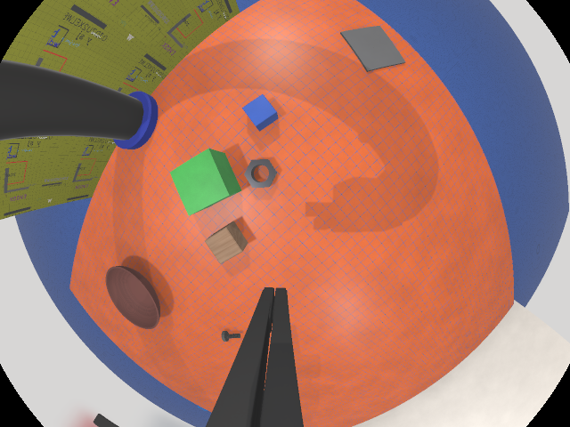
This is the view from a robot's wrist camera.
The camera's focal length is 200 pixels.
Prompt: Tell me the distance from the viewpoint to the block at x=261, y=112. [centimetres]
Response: around 19.8 cm

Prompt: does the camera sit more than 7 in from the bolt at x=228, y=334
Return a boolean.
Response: true

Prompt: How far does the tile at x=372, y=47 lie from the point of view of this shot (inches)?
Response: around 7.6 in

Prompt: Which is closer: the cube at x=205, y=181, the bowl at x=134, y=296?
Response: the cube

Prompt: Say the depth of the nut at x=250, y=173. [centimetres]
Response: around 22.2 cm

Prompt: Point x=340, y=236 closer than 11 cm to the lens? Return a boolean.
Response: false

